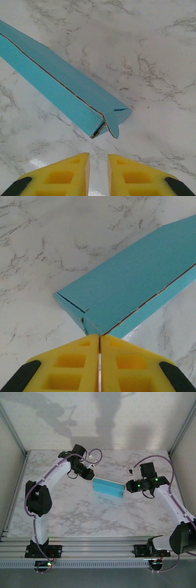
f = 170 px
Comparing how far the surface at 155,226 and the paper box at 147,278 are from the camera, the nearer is the paper box at 147,278.
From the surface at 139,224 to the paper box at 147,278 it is 7 in.
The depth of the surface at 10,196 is 8 in.
